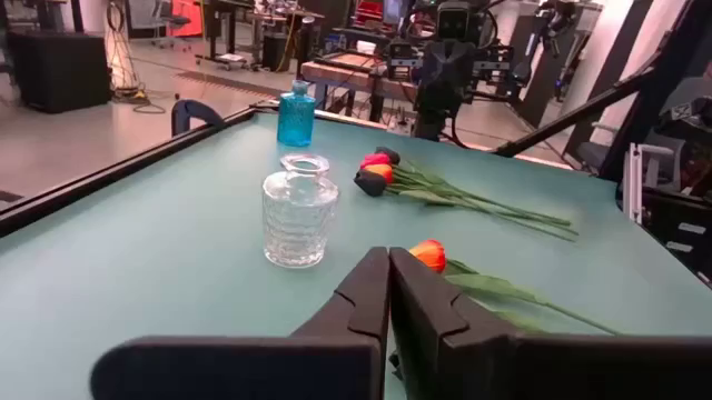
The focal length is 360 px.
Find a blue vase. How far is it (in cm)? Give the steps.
Position in the image: (296, 115)
Edge pixels: (279, 112), (314, 115)
Size in pixels = sqrt((314 - 279)^2 + (115 - 112)^2) = 35 px
True size ≈ 6.1 cm
Distance = focal length * true size / size in pixels = 360 * 6.1 / 35 = 62.7 cm
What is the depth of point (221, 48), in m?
5.468
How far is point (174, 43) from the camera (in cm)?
550.9
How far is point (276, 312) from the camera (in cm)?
29.2
